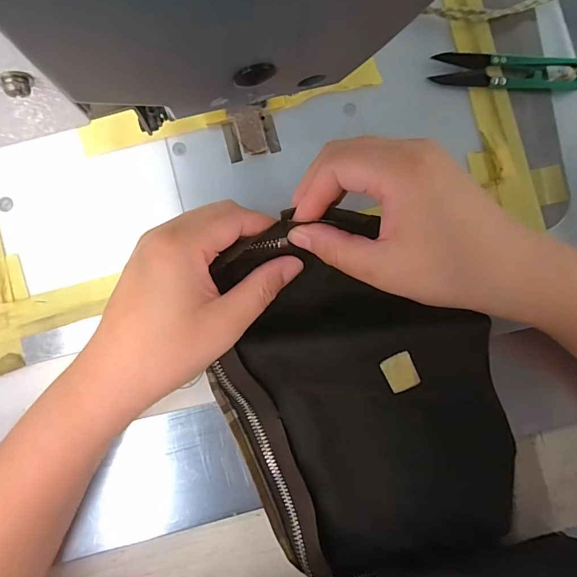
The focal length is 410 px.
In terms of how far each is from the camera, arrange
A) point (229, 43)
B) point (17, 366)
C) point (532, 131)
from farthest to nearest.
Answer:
1. point (532, 131)
2. point (17, 366)
3. point (229, 43)

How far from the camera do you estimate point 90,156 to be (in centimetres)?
25.2

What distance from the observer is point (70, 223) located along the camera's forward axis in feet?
0.84

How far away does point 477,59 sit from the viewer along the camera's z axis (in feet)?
0.88

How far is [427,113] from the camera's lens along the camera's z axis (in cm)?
27.1

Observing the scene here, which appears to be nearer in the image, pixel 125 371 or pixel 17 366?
pixel 125 371

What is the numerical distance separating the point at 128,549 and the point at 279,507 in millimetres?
103

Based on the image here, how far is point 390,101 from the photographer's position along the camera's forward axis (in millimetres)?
269

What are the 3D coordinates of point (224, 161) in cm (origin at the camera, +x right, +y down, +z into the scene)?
(-4.3, -8.5, 26.1)

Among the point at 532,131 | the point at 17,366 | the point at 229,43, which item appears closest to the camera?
the point at 229,43

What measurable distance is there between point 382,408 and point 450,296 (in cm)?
10.2

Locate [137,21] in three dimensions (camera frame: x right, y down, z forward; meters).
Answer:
(-0.043, -0.076, 0.108)

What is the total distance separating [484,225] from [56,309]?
9.74 inches

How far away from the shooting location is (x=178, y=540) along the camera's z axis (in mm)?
269

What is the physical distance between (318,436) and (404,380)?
0.06 metres

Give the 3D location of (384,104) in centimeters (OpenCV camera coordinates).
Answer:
(6.4, -12.5, 26.9)

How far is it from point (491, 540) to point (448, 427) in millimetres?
63

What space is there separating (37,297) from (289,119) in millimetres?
200

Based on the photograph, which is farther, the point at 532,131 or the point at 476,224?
the point at 532,131

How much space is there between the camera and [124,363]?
0.19 m

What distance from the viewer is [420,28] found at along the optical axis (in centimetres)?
26.8

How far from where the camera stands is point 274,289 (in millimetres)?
214
